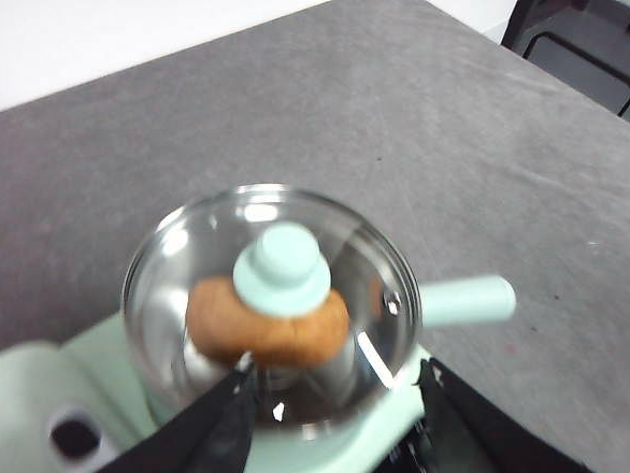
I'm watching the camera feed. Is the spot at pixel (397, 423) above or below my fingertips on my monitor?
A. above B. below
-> B.
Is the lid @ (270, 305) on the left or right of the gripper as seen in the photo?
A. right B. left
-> B.
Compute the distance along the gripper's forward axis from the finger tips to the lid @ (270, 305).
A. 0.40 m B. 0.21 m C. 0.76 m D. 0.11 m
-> D.
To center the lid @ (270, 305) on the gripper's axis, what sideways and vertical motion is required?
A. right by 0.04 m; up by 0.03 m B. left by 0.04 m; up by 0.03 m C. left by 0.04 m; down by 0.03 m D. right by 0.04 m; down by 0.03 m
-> C.
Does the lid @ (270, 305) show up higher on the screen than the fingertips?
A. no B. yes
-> B.
